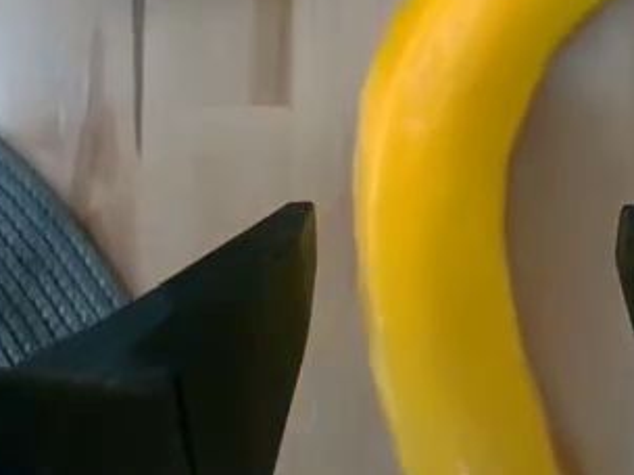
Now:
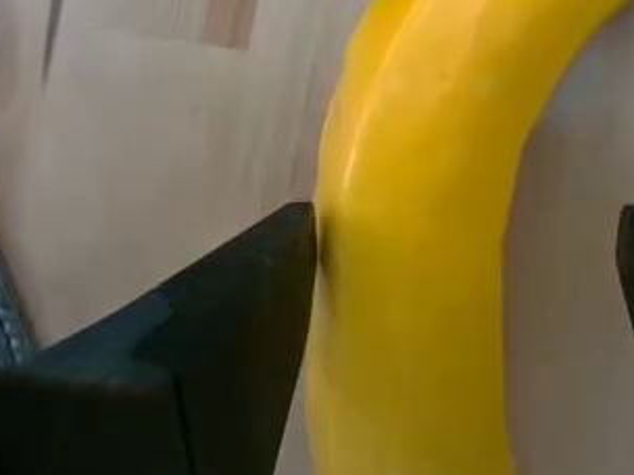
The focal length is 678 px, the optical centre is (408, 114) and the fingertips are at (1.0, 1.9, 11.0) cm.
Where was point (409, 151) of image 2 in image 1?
[413, 176]
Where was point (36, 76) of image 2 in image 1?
[133, 151]
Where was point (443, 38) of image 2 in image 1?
[428, 84]
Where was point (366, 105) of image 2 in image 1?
[377, 145]
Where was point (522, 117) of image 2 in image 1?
[502, 134]
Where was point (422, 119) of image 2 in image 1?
[420, 151]
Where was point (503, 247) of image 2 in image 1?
[504, 240]
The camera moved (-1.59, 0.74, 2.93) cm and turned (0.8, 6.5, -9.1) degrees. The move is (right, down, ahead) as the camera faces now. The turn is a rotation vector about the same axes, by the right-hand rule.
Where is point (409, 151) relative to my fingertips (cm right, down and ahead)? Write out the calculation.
Match in image 1: (413, 176)
Lens distortion: small
With the camera's turn undone = (413, 176) rotated by (-0.8, -6.5, 9.1) degrees = (325, 180)
Disparity in x = 325 - 409 = -84 px
Pixels from centre = 325 - 408 = -83 px
Depth = (focal length * move right - pixels from centre * move ahead) / disparity = (678 * (-1.59) - (-83) * 2.93) / (-84) = (-1078.02 - (-243.19)) / (-84) = -834.83 / (-84) = 9.9 cm
Right of the camera = (x - centre x) * depth / focal length = (409 - 408) * 9.9 / 678 = 0.0 cm
Down from the camera = (y - centre y) * depth / focal length = (151 - 114) * 9.9 / 678 = 0.5 cm
Offset = (right, down, depth) - fingertips = (0.0, 0.5, 9.9) - (1.0, 1.9, 11.0) = (-1.0, -1.4, -1.1) cm
Would closing now pinch that exact spot? maybe
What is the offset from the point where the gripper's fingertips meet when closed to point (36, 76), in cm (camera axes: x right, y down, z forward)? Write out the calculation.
Match in image 1: (133, 151)
Lens distortion: small
With the camera's turn undone = (133, 151) rotated by (-0.8, -6.5, 9.1) degrees = (35, 110)
Disparity in y = 110 - 76 = 34 px
Pixels from centre = 110 - 114 = -4 px
Depth = (focal length * move down - pixels from centre * move ahead) / disparity = (678 * 0.74 - (-4) * 2.93) / 34 = (501.72 - (-11.72)) / 34 = 513.44 / 34 = 15.1 cm
Right of the camera = (x - centre x) * depth / focal length = (36 - 408) * 15.1 / 678 = -8.3 cm
Down from the camera = (y - centre y) * depth / focal length = (76 - 114) * 15.1 / 678 = -0.8 cm
Offset = (right, down, depth) - fingertips = (-8.3, -0.8, 15.1) - (1.0, 1.9, 11.0) = (-9.3, -2.7, 4.1) cm
Would closing now pinch that exact spot? no
